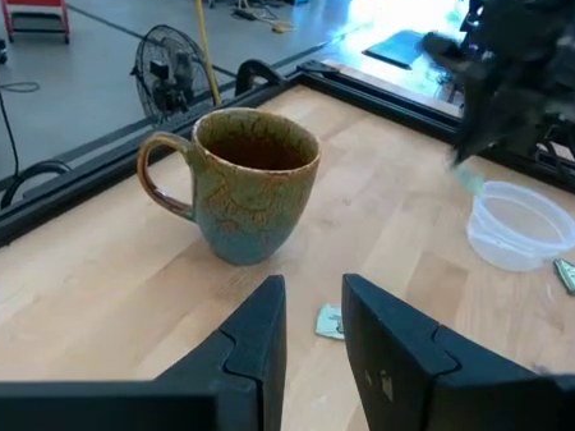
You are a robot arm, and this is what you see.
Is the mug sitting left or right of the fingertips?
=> Left
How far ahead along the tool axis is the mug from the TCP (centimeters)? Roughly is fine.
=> 28 centimeters
